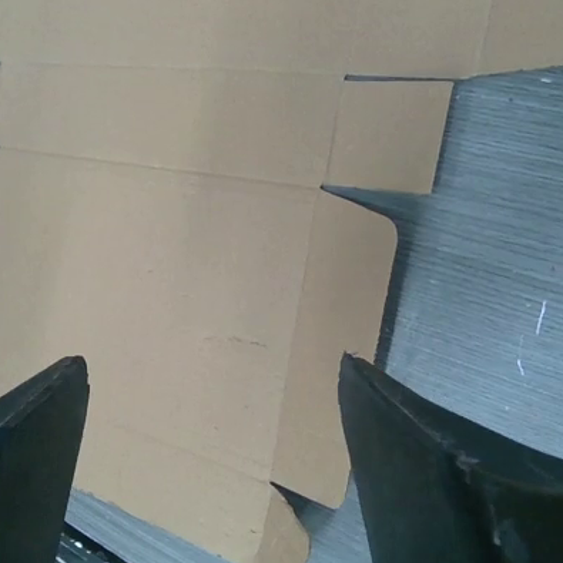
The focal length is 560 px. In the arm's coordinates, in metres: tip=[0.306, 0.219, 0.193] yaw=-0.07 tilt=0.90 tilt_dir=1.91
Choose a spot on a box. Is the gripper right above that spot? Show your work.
Box: at (171, 106)
Going straight down, the gripper lands at: (358, 308)
Offset right in the picture ≈ -0.115 m
Offset up in the picture ≈ 0.122 m
Picture right, in the arm's axes = (cos(yaw), sin(yaw)) = (cos(-0.07), sin(-0.07)) = (0.998, -0.070)
Picture up, in the arm's axes = (-sin(yaw), cos(yaw)) = (0.070, 0.998)
Move = offset right × picture right + offset up × picture up = -0.115 × (0.998, -0.070) + 0.122 × (0.070, 0.998) = (-0.106, 0.130) m
Goal = tip + move = (0.306, 0.219) + (-0.106, 0.130) = (0.200, 0.349) m
Distance to move = √((-0.106)² + 0.130²) = 0.168 m
Lined up (within 0.02 m)? 0.168 ≥ 0.02, so no
